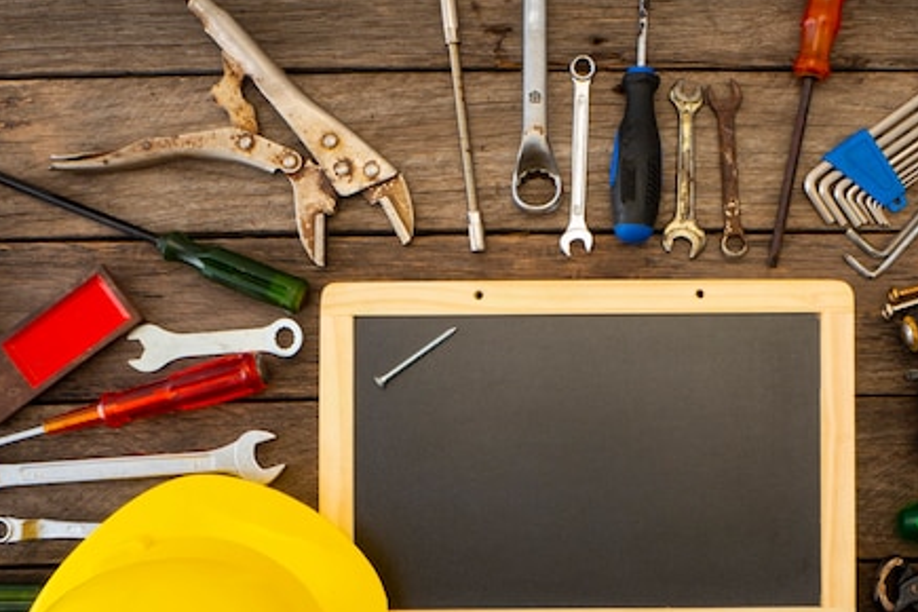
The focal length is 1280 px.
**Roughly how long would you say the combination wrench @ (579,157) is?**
13.7 centimetres

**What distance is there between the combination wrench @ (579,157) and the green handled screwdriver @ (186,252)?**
26.9 centimetres

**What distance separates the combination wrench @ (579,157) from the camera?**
87.2 centimetres

